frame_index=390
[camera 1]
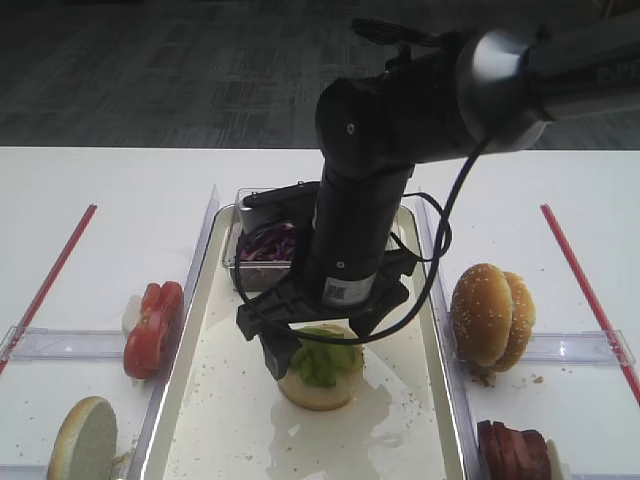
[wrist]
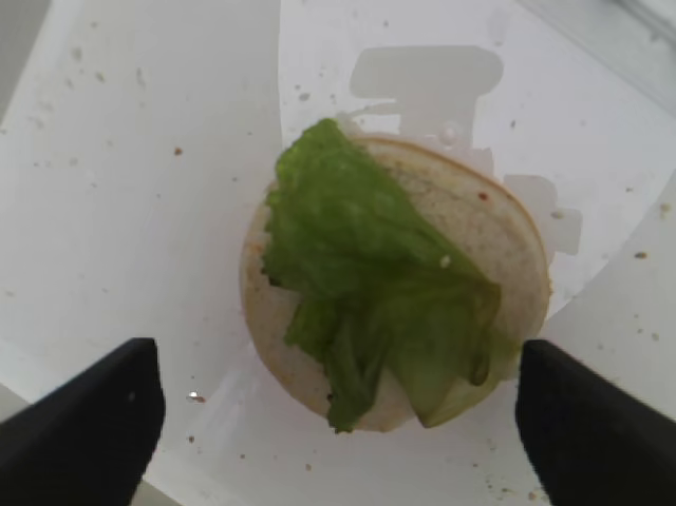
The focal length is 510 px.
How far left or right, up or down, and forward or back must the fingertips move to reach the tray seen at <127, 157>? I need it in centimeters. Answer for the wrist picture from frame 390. 6.6 cm left, 3.8 cm up and 6.2 cm forward from the fingertips.
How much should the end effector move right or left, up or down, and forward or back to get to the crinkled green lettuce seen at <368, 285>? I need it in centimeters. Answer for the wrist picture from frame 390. Go 0.8 cm right, 1.3 cm up and 2.2 cm forward.
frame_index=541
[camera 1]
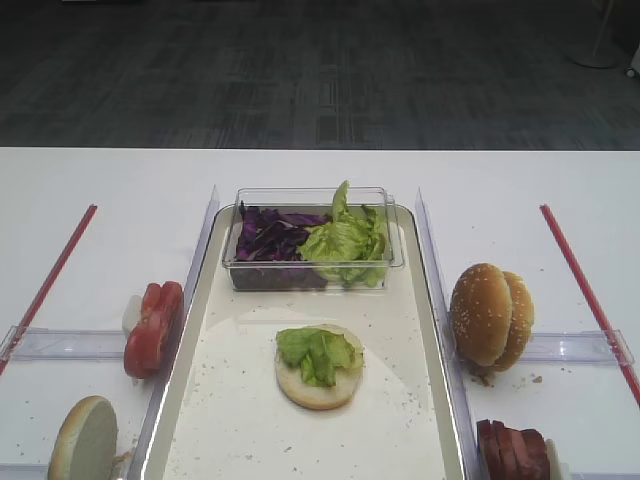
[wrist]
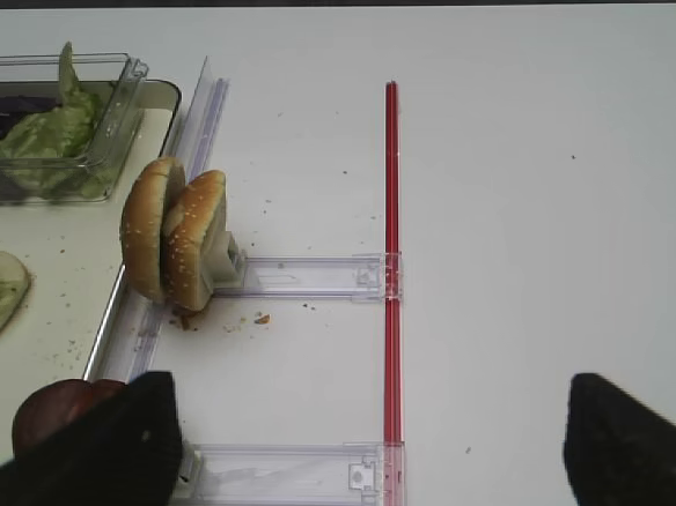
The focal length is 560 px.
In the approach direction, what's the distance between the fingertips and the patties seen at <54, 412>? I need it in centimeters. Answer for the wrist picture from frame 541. The patties seen at <54, 412>: 13.3 cm.
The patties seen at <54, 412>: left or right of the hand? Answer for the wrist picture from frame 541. Left.
